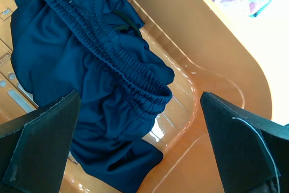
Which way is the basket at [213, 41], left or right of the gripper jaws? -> Right.
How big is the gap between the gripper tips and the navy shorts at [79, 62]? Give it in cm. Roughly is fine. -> 13 centimeters.
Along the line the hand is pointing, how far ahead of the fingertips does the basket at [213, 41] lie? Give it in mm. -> 106 millimeters.
